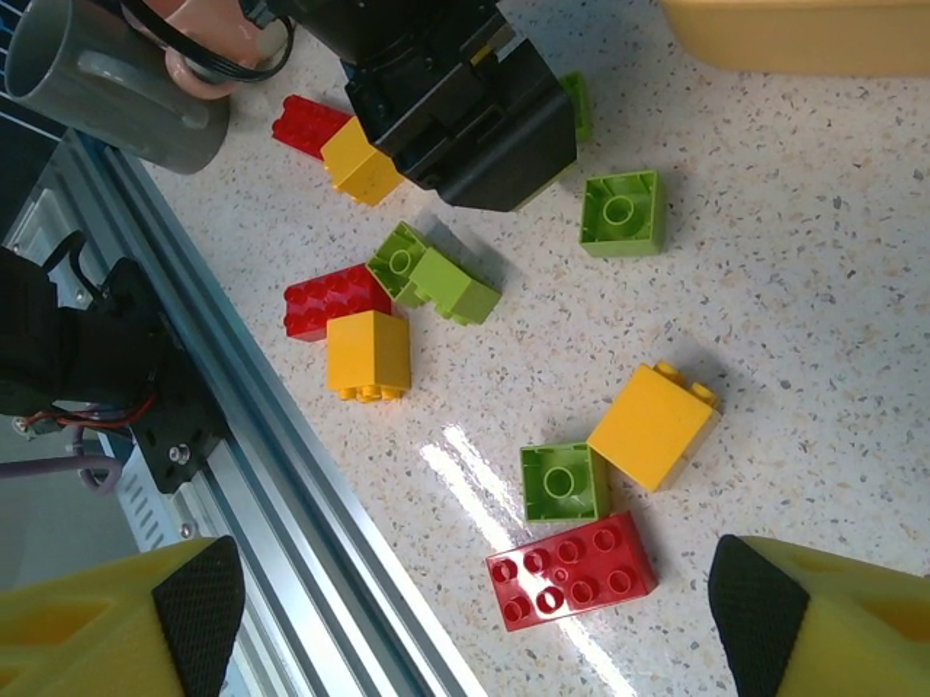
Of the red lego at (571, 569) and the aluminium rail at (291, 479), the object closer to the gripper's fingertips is the red lego.
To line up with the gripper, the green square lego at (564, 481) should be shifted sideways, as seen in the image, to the left.
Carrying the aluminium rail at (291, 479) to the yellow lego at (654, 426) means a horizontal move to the right in the frame.
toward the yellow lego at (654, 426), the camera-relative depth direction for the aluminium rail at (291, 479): closer
